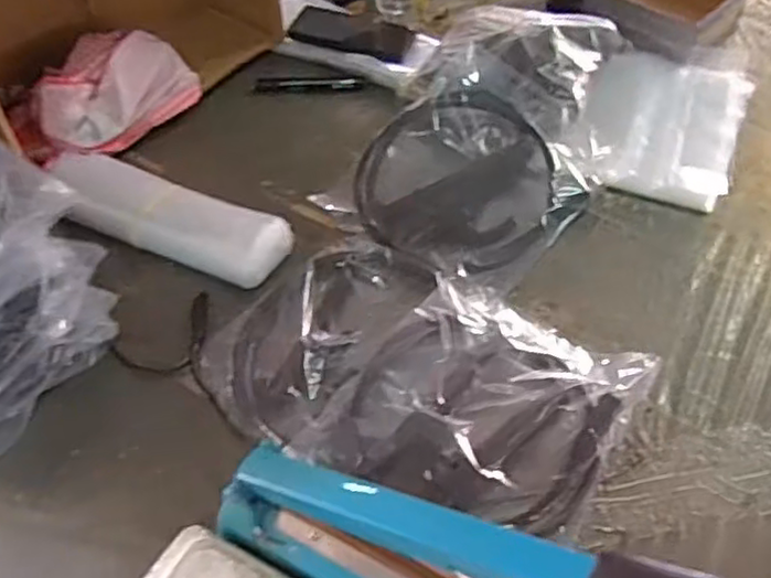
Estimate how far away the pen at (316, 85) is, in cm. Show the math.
Opposite edges: (254, 84), (366, 84)
Real span parallel to the image plane ~ 14.7 cm
Apparent span = 366 - 254 = 112 px
Focal length ~ 730 px
Distance = focal length * real span / apparent span = 730 * 14.7 / 112 = 95.8 cm
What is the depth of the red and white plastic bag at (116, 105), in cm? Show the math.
Opposite edges: (22, 148), (175, 50)
Real span parallel to the image plane ~ 21.7 cm
Apparent span = sqrt((175 - 22)**2 + (148 - 50)**2) = 182 px
Distance = focal length * real span / apparent span = 730 * 21.7 / 182 = 87.0 cm
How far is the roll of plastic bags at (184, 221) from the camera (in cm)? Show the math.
Opposite edges: (44, 166), (290, 253)
Real span parallel to the image plane ~ 27.8 cm
Apparent span = sqrt((290 - 44)**2 + (253 - 166)**2) = 261 px
Distance = focal length * real span / apparent span = 730 * 27.8 / 261 = 77.8 cm
